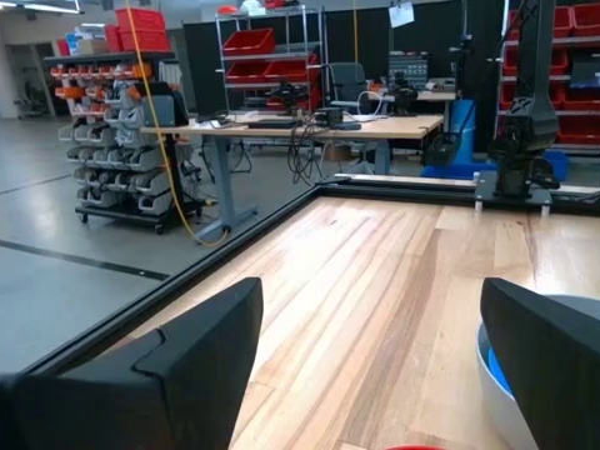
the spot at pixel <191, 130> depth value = 253 cm
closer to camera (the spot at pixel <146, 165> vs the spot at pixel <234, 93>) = the spot at pixel <146, 165>
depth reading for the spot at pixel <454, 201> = 73 cm
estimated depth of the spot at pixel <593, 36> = 310 cm
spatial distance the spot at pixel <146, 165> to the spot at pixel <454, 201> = 269 cm
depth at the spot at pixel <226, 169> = 312 cm
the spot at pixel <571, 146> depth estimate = 338 cm
